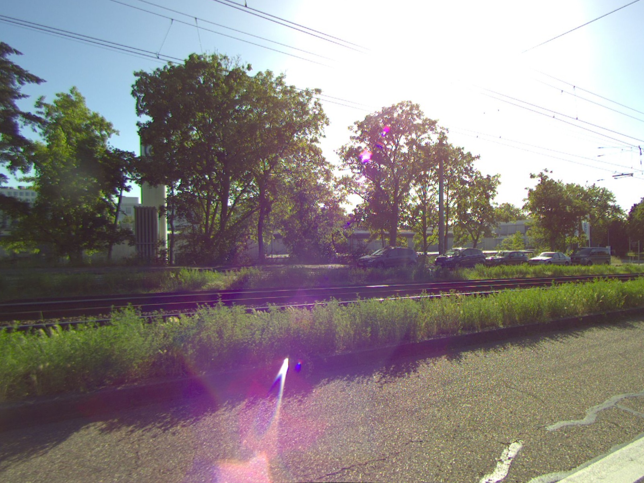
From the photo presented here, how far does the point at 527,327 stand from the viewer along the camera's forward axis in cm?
679

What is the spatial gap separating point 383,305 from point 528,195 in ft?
150

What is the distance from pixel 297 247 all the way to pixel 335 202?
9341 mm

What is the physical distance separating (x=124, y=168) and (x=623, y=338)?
24.6 meters

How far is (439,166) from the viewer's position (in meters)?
36.2

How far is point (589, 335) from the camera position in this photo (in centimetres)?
627

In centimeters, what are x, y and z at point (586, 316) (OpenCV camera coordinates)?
(539, 147, 784)

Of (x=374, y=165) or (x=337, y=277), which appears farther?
(x=374, y=165)

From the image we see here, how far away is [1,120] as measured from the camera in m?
30.0

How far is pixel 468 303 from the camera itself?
664cm

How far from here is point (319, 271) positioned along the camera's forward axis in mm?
14433

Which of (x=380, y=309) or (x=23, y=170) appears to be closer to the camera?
(x=380, y=309)

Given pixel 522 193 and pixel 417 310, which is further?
pixel 522 193

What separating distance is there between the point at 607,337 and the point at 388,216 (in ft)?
97.5

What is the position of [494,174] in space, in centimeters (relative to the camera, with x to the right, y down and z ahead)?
(1909, -708, 4307)

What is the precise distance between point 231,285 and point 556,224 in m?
42.6

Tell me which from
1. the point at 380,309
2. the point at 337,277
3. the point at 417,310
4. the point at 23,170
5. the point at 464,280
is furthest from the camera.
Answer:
the point at 23,170

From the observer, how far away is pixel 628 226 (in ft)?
254

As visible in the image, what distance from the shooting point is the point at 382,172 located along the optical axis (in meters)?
31.7

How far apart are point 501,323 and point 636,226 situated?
9134cm

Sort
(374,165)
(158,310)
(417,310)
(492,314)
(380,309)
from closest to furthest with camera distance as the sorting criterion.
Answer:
(380,309), (417,310), (492,314), (158,310), (374,165)

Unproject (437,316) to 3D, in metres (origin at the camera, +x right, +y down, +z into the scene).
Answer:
(1.83, 1.13, 6.17)

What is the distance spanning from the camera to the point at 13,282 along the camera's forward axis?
1006cm
